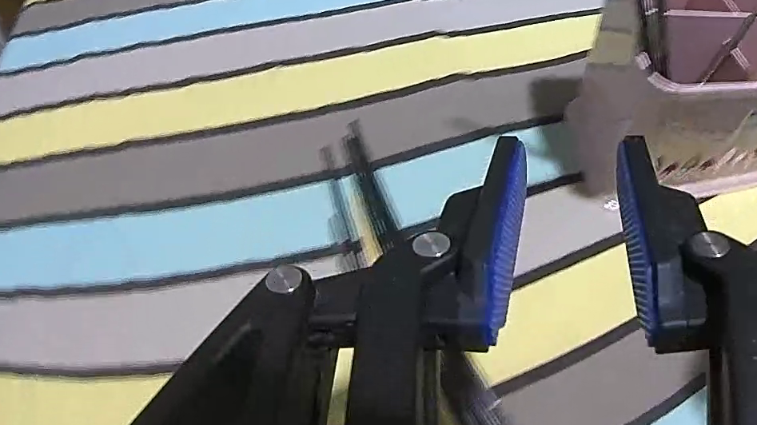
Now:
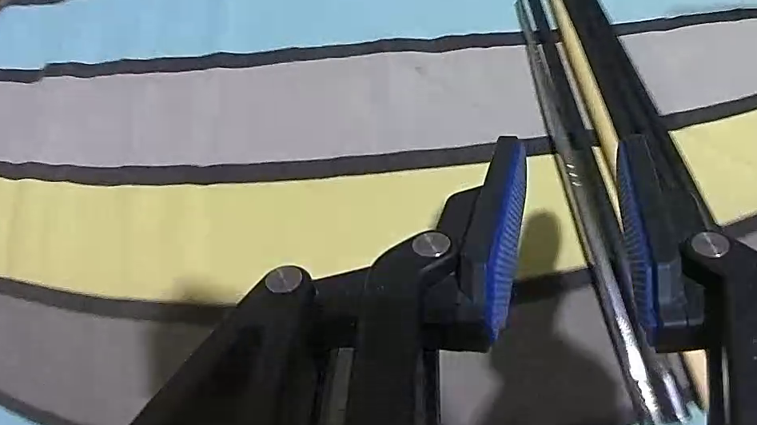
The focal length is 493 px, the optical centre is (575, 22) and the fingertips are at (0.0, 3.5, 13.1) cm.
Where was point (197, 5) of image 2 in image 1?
[106, 237]
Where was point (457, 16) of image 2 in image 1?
[285, 236]
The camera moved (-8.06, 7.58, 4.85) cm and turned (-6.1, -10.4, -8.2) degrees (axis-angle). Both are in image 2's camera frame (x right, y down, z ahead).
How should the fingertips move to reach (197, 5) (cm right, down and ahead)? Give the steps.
Same point in image 1: (106, 237)
Lens distortion: too large to triangulate
Estimated depth ≈ 17.7 cm
Right of the camera ≈ -17.3 cm
Down from the camera ≈ -0.8 cm
From the fingertips = (right, down, depth) − fingertips = (-17.3, -0.8, 17.7) − (0.0, 3.5, 13.1) = (-17.3, -4.3, 4.6) cm
Would closing now pinch that exact spot? no
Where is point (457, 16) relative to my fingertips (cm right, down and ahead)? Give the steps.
Same point in image 1: (285, 236)
Lens distortion: too large to triangulate
Estimated depth ≈ 21.1 cm
Right of the camera = (x − centre x) × depth / focal length = (457 − 575) × 21.1 / 493 = -5.1 cm
Down from the camera = (y − centre y) × depth / focal length = (16 − 22) × 21.1 / 493 = -0.3 cm
From the fingertips = (right, down, depth) − fingertips = (-5.1, -0.3, 21.1) − (0.0, 3.5, 13.1) = (-5.1, -3.8, 8.0) cm
Would closing now pinch that exact spot? no
